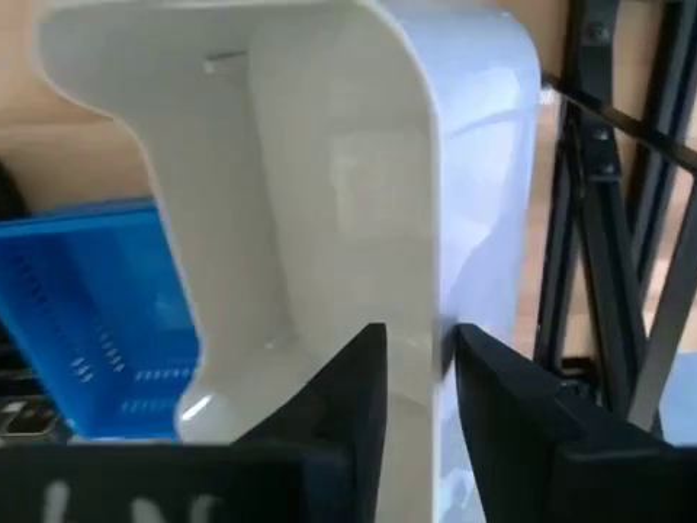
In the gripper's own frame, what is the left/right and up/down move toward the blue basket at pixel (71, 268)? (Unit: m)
left 0.241 metres, then down 0.069 metres
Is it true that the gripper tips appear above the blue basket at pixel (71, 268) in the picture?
no
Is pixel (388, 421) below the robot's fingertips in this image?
yes
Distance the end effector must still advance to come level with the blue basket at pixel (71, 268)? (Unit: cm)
around 22.5 centimetres
